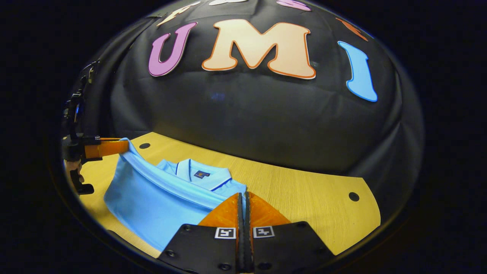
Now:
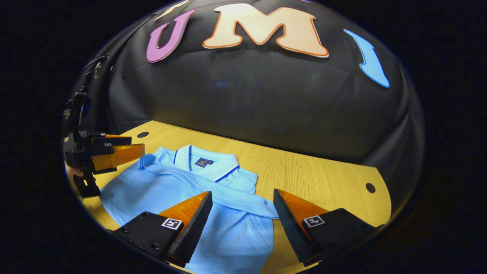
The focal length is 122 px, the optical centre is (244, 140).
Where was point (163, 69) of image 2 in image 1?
[165, 85]
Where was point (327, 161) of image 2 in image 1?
[311, 174]
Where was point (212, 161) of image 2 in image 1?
[209, 173]
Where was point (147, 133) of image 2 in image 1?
[149, 144]
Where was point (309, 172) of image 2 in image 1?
[293, 184]
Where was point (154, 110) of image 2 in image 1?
[155, 123]
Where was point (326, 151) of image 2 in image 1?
[311, 165]
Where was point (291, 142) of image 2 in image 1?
[278, 157]
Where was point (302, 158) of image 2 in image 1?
[288, 171]
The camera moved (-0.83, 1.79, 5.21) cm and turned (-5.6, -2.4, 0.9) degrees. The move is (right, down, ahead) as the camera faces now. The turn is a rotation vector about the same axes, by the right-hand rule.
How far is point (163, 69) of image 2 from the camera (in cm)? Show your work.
Match in image 1: (165, 85)
Lens distortion: too large to triangulate
Depth ≈ 29.4 cm
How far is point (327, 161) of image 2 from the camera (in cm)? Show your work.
Match in image 1: (311, 174)
Lens distortion: too large to triangulate
Depth ≈ 32.2 cm
